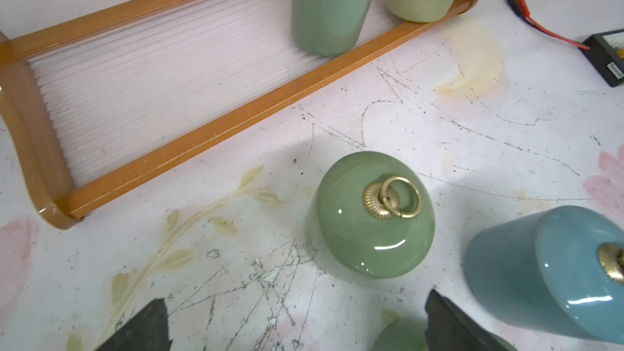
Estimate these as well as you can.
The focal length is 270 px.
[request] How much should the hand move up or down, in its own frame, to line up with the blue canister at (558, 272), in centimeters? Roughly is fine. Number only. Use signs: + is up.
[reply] -4
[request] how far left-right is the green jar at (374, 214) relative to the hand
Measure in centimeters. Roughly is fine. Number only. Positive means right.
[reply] 4
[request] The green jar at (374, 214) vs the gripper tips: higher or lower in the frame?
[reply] higher
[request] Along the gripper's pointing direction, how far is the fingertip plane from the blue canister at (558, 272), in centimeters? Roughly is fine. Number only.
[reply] 5
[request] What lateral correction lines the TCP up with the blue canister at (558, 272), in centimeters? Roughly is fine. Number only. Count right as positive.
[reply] 15
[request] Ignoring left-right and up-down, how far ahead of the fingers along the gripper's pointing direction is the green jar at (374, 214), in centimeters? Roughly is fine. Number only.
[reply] 6
